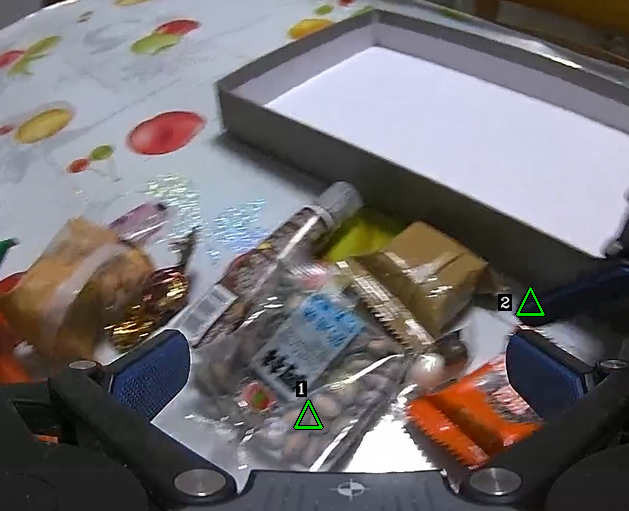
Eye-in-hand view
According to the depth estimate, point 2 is 20.2 centimetres from the camera.
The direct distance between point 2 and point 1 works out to 10.5 centimetres.
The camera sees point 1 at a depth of 19.3 centimetres.
